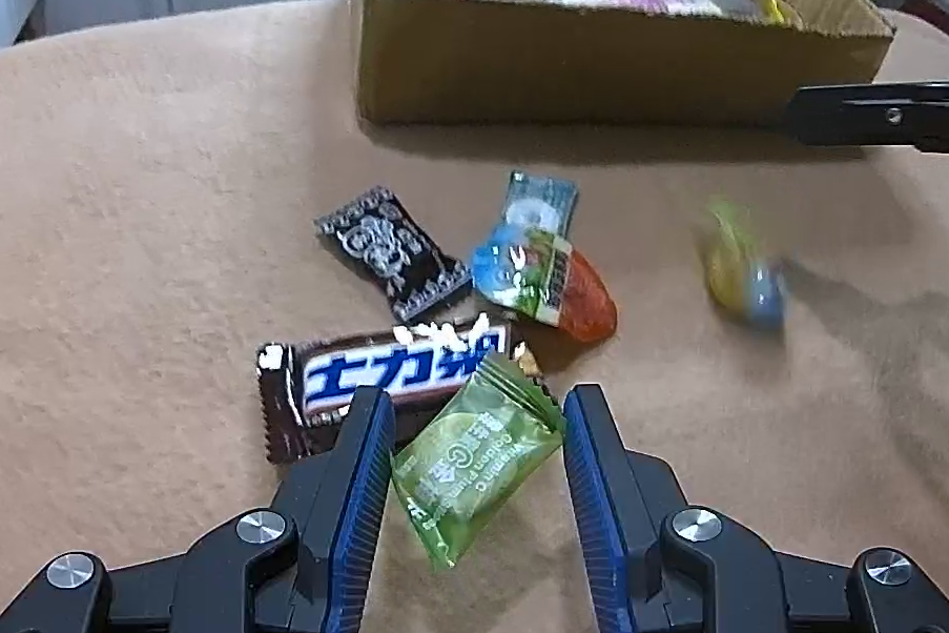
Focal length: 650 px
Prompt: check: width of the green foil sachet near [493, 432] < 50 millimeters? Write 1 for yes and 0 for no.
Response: 1

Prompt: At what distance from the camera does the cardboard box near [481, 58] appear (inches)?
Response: 9.2 inches.

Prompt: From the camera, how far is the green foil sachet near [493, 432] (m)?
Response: 0.117 meters.

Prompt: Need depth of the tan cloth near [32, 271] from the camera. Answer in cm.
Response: 18.3 centimeters.

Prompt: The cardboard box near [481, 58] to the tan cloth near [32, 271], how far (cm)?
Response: 17.9 centimeters.

